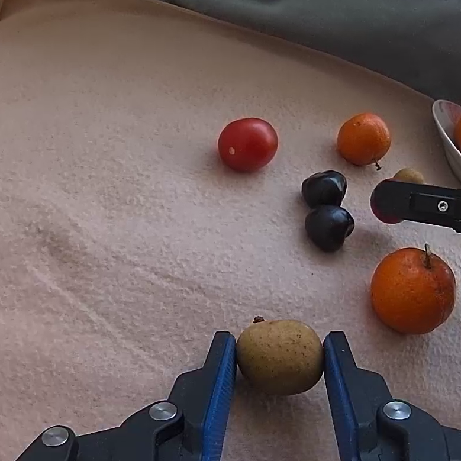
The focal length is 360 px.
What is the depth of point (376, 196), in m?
0.180
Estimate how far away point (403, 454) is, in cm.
6.4
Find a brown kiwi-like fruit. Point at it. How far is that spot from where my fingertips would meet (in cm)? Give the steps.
Where the fingertips would meet: pixel (279, 342), depth ≈ 13.1 cm
Brown kiwi-like fruit: pixel (280, 356), depth ≈ 10.8 cm
Ahead = object depth − fingertip depth = 10.8 − 13.1 = -2.3 cm
Right of the fingertips ≈ 0.0 cm
Down from the fingertips ≈ -0.1 cm
Distance = √(ahead² + right² + down²) = √((-2.3)² + 0.0² + (-0.1)²) = 2.3 cm
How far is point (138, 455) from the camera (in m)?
0.062
